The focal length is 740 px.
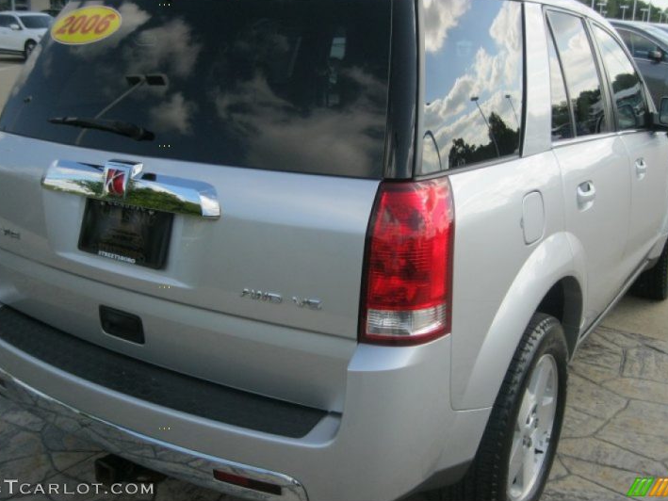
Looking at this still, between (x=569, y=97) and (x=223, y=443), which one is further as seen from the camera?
(x=569, y=97)

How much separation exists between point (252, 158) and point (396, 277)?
0.52 m

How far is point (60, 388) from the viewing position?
228 cm

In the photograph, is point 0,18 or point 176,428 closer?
point 176,428

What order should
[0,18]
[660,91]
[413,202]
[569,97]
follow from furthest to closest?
[0,18] → [660,91] → [569,97] → [413,202]

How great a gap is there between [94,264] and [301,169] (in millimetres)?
740

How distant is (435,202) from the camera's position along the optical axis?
6.35 feet

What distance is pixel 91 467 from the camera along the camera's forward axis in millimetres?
2941

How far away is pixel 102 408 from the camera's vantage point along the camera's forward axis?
7.18 feet

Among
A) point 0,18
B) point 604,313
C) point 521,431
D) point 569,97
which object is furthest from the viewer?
point 0,18

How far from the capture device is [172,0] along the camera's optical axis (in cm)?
232

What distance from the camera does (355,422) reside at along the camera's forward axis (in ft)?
6.20

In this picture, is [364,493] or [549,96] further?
[549,96]

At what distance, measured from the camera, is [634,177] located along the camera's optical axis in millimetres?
3493

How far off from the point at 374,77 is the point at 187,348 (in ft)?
3.06

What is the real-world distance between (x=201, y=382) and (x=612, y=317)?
3292mm

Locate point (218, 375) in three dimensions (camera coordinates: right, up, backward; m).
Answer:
(-0.33, -0.36, -2.14)

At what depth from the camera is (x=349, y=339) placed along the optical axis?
1.92 m

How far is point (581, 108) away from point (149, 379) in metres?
2.04

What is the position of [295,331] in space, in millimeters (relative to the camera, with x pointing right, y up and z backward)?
(-102, -216, -1976)

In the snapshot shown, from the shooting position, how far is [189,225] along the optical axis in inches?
81.0

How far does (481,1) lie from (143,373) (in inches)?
61.3

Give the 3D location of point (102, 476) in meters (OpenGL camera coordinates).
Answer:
(-0.77, -0.76, -2.51)
